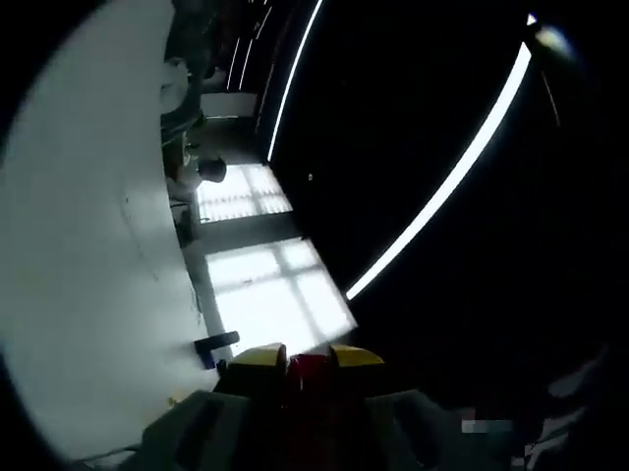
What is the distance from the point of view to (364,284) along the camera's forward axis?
246.9 centimetres

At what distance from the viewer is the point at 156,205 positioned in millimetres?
577

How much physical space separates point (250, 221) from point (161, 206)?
2.795m

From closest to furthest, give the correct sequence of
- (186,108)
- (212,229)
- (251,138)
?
1. (186,108)
2. (212,229)
3. (251,138)

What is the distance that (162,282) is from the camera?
1.707 ft

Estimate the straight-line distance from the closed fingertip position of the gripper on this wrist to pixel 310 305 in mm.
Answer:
2834

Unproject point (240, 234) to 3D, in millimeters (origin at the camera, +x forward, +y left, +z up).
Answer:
(3202, 1147, 233)

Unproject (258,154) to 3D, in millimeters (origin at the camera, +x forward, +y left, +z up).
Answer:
(4761, 1335, 2368)

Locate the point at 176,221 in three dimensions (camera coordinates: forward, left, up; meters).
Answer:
(2.679, 2.064, 0.416)

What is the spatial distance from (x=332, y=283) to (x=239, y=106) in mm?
5155

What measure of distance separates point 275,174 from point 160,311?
14.779 feet

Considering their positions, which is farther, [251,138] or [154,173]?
[251,138]

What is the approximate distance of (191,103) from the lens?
0.735 metres

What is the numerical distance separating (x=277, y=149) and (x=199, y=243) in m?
2.822

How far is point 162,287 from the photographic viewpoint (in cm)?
50.5

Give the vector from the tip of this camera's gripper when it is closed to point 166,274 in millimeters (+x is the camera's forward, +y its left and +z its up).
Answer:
(478, 509, -40)

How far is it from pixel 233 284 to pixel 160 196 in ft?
7.187

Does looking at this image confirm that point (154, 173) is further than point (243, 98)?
No

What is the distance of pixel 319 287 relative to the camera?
3.084 meters

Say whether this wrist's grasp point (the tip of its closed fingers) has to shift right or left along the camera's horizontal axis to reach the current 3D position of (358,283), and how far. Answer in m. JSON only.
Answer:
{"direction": "right", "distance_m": 0.581}

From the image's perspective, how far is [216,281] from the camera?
8.615 ft

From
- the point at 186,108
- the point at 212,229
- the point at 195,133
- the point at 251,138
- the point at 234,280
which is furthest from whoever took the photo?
the point at 251,138

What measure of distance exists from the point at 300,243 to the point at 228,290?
142.5 centimetres

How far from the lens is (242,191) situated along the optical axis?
3830 millimetres

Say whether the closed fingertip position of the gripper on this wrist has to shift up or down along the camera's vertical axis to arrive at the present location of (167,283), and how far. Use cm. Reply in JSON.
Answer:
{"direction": "down", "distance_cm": 6.9}

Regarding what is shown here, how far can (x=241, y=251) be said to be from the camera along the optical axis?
9.883ft

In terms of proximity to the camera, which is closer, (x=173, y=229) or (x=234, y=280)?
(x=173, y=229)
